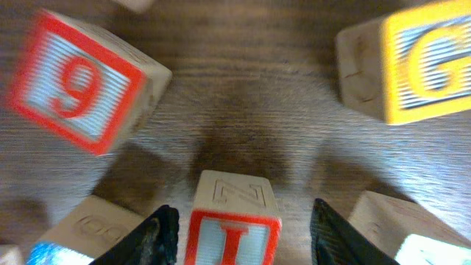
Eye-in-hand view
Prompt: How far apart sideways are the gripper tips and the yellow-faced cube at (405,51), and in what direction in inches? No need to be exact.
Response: Roughly 2 inches right.

